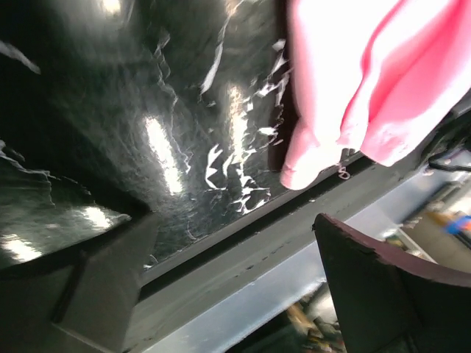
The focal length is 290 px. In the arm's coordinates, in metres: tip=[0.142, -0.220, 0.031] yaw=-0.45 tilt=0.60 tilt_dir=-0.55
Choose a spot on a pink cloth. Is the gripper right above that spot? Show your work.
Pink cloth: at (381, 66)
Spot straight below the gripper: (209, 185)
Gap right in the image ≈ 0.100 m
Gap up in the image ≈ 0.047 m
Image right, in the arm's axes = (cos(yaw), sin(yaw)) = (cos(-0.45), sin(-0.45)) = (0.900, -0.435)
Image up, in the arm's axes = (-sin(yaw), cos(yaw)) = (0.435, 0.900)
Move = gap right × image right + gap up × image up = 0.100 × (0.900, -0.435) + 0.047 × (0.435, 0.900) = (0.110, -0.001) m
Goal = tip + move = (0.142, -0.220) + (0.110, -0.001) = (0.252, -0.221) m
Distance to move = √(0.110² + (-0.001)²) = 0.110 m
Lined up (within 0.02 m)? 0.110 ≥ 0.02, so no
